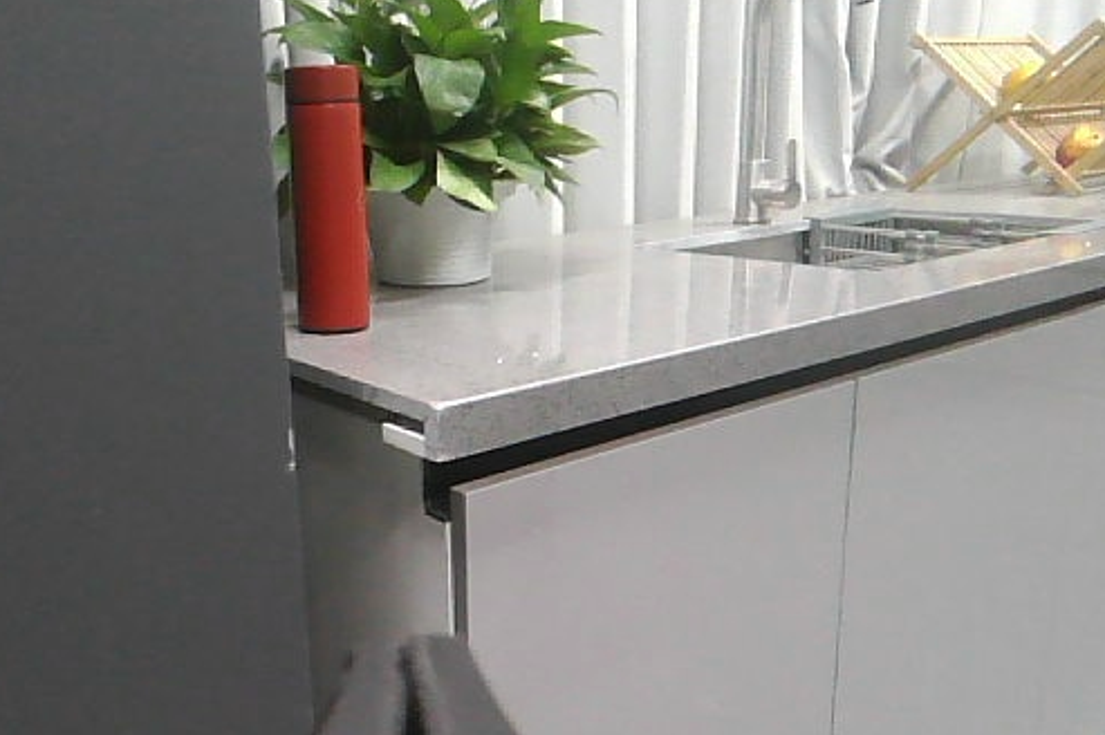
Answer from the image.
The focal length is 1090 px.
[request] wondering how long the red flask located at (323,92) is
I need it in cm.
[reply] 22.0 cm
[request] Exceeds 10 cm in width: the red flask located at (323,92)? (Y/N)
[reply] N
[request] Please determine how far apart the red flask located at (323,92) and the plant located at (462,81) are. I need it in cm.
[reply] 18.4 cm
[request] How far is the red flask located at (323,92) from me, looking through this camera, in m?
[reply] 0.905 m
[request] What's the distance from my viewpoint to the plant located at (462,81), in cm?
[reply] 103.5 cm
